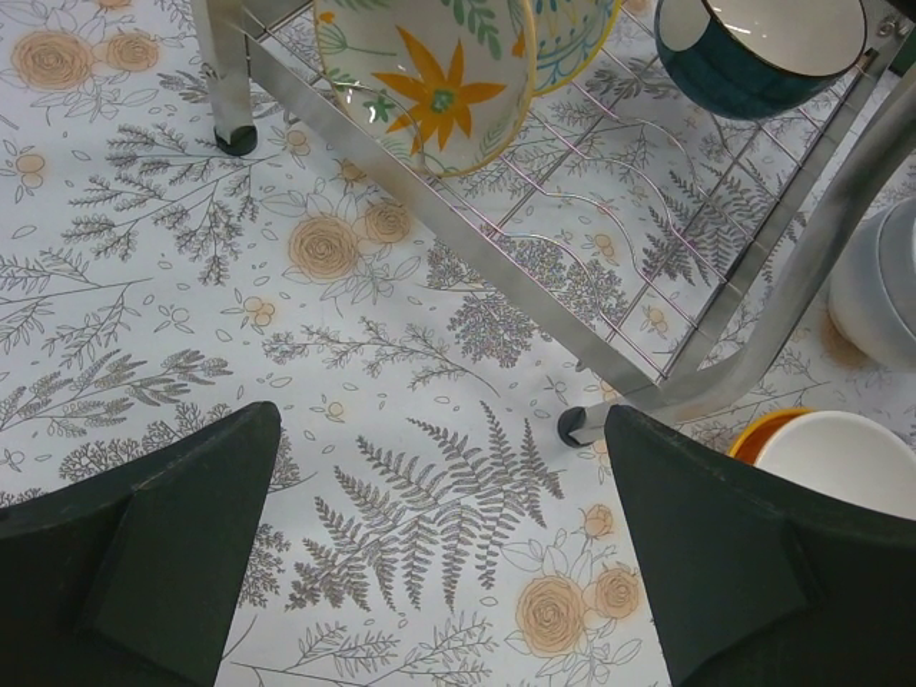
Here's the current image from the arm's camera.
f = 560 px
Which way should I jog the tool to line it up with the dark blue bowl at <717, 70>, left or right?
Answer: Right
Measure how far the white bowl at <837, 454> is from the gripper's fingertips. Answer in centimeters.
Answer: 27.7cm
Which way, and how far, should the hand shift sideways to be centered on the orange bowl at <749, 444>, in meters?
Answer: 0.161m right
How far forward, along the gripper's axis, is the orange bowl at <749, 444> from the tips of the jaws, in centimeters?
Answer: 6.9cm
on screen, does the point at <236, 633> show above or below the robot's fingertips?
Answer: Below
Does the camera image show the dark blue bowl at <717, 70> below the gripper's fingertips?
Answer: No
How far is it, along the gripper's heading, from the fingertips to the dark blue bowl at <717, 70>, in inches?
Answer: 8.8in
